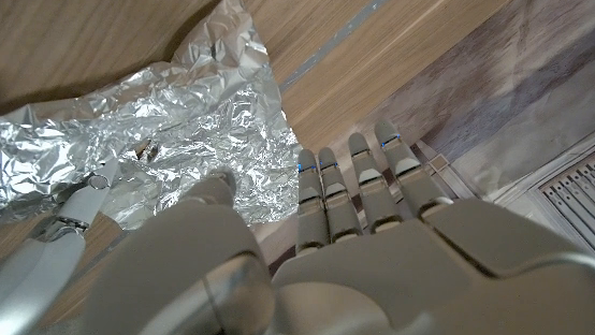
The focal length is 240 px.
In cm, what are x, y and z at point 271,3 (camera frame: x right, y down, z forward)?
(-2.6, -14.8, 24.2)

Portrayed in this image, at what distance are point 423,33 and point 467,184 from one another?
26.0cm

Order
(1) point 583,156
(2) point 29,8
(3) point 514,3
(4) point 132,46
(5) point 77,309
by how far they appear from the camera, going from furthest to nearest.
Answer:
1. (5) point 77,309
2. (3) point 514,3
3. (1) point 583,156
4. (4) point 132,46
5. (2) point 29,8

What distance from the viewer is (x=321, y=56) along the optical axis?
13.22 inches

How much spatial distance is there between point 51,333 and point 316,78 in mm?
890

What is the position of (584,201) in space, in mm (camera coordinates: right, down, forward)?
(456, 50, 365)

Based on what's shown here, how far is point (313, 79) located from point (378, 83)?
18.1cm

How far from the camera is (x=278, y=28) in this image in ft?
0.88

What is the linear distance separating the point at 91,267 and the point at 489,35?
3.007 ft

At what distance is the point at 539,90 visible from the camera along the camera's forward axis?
0.42 metres

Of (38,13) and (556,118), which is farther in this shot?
(556,118)

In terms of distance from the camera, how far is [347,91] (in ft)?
1.46

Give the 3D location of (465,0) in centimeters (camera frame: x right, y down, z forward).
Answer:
(28.2, -25.7, 40.3)

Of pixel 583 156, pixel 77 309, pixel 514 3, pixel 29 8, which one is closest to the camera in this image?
pixel 29 8

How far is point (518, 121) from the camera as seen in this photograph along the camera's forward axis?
41.9cm

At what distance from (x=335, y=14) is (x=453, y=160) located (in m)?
0.34

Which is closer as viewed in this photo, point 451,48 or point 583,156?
point 583,156

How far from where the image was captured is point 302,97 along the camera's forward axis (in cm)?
38.6

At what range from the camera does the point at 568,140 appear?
0.38 metres

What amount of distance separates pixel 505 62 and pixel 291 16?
45.1cm

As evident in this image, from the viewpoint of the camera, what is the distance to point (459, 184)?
0.44m

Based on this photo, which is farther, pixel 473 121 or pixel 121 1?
pixel 473 121

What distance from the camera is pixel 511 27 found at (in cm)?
47.0
